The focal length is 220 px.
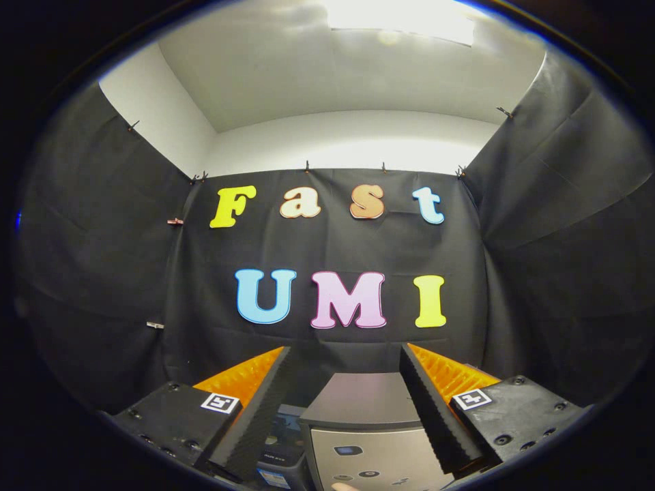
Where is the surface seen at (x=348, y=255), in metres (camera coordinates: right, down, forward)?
(0.102, 0.056, 1.098)

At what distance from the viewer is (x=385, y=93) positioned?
175.7cm

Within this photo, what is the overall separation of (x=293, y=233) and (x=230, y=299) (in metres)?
0.502

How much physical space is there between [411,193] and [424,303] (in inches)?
29.51

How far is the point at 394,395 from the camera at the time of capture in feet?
1.007

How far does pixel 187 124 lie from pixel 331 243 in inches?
87.38

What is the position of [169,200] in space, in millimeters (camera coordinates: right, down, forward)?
(-1022, -339, 1148)

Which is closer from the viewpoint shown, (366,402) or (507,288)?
(366,402)

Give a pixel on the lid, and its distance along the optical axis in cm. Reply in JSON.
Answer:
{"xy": [363, 399], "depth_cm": 30.8}

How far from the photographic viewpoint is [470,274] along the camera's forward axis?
3.158ft

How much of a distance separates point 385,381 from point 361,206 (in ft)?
3.365

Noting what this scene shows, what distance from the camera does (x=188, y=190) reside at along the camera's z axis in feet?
4.409

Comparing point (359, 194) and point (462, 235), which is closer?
point (462, 235)

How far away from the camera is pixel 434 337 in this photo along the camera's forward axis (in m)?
0.869

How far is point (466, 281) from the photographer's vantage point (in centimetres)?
95.3

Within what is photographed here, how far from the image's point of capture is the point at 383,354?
0.860m

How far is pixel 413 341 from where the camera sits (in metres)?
0.878

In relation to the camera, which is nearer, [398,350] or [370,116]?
[398,350]
